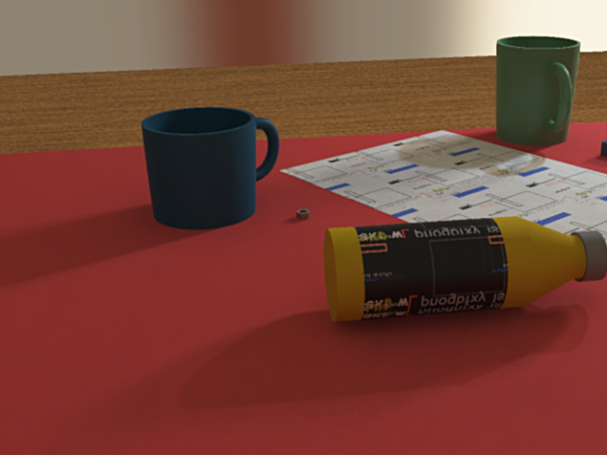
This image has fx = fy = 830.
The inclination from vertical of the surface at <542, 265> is 16 degrees.
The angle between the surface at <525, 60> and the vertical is 2 degrees.
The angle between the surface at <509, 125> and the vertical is 4 degrees.
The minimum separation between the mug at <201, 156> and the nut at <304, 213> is 35 mm.
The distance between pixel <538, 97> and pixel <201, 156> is 359 mm.
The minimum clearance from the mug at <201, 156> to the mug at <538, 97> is 254 mm.
